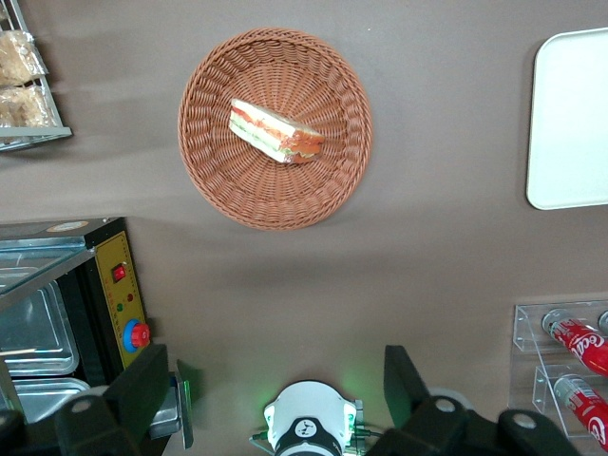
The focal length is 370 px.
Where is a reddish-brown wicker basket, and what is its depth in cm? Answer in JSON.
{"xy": [218, 180], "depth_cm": 60.8}
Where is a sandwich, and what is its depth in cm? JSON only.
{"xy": [275, 133], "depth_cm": 49.2}
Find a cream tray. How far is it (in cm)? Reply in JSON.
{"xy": [570, 123], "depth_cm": 57.6}
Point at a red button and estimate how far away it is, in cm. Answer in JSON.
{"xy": [119, 273], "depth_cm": 61.7}
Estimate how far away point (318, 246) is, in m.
0.66
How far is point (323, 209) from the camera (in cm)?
58.6
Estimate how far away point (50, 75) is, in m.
0.59
